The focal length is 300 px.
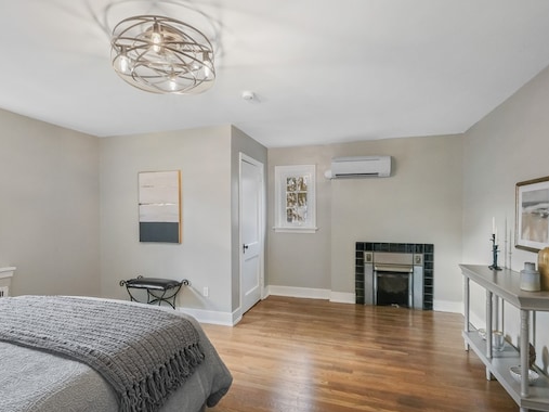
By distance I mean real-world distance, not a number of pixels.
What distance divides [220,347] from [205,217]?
1.47 meters

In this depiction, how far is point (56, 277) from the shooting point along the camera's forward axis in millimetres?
3433

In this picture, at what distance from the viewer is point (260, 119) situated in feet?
10.9

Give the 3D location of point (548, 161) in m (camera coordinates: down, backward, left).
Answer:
(-0.31, -2.13, -1.94)

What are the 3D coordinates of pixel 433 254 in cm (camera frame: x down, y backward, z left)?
(66, -404, -216)

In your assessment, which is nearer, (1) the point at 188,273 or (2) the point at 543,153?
(2) the point at 543,153

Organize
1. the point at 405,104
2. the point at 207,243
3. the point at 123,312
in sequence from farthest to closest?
the point at 207,243 → the point at 405,104 → the point at 123,312

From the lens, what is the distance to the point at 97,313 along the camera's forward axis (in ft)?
5.33

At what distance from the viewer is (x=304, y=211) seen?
4650 mm

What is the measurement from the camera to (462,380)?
2.31 meters

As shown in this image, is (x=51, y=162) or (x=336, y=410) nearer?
(x=336, y=410)

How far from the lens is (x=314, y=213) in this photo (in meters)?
4.60

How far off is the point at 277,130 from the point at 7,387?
3329mm

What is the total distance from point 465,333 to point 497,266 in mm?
683

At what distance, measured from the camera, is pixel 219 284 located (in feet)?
11.5

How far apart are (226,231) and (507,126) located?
2.96 meters

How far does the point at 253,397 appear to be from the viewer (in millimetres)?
2083

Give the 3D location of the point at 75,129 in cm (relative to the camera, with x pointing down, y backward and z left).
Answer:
(-94, -368, 248)

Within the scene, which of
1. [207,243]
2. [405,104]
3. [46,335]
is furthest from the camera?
[207,243]

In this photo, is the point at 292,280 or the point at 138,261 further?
the point at 292,280

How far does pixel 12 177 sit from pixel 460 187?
207 inches

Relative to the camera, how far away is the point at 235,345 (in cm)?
293

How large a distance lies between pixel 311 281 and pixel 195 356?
3190 millimetres
